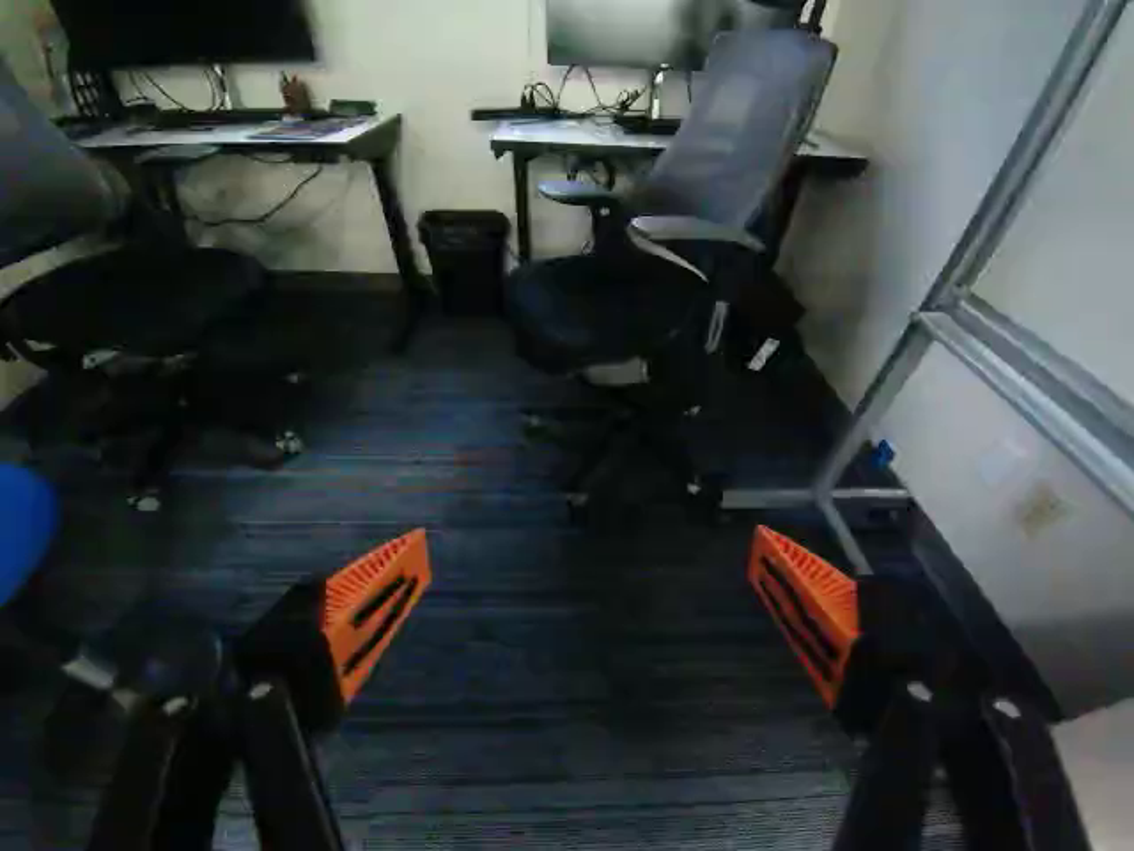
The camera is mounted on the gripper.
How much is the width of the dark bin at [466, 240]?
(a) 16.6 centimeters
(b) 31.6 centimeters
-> b
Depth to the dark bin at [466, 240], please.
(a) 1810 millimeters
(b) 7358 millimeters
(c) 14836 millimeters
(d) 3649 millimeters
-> a
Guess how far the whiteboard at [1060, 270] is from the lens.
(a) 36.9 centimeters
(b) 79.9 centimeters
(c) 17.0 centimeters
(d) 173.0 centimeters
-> b
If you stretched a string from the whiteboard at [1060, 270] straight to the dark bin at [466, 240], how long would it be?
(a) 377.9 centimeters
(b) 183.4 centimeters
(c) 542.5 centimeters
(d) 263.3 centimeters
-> b
